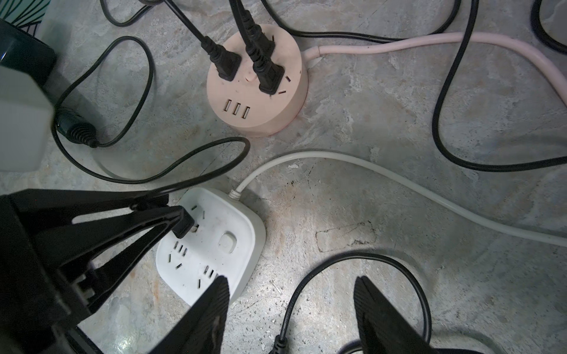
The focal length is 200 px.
Check whether the distance from the camera to the hub at (x=227, y=260) exceeds 30 cm.
A. Yes
B. No
B
How much distance separates the camera from the plug at (x=226, y=64)?
A. 9.8 cm
B. 83.2 cm
C. 20.0 cm
D. 40.8 cm
C
Range to the spot at (x=473, y=198)?
A. 17.0 cm
B. 30.5 cm
A
Which is at a greater distance from the camera, the spot at (x=292, y=215) or the spot at (x=59, y=206)?
A. the spot at (x=292, y=215)
B. the spot at (x=59, y=206)
A
